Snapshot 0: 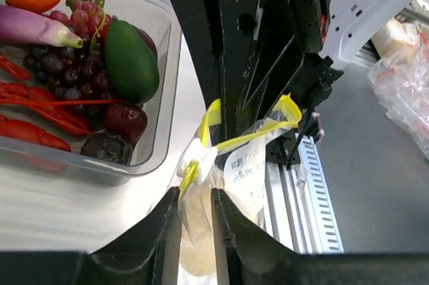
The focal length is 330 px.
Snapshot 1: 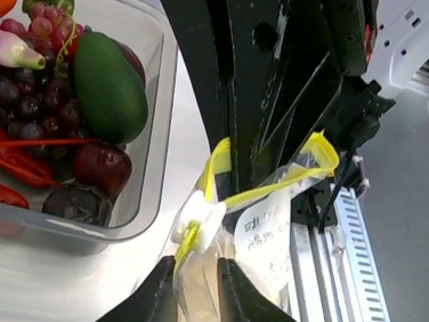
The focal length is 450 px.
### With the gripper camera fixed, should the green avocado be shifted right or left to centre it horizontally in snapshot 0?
right

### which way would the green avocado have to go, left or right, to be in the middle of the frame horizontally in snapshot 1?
right

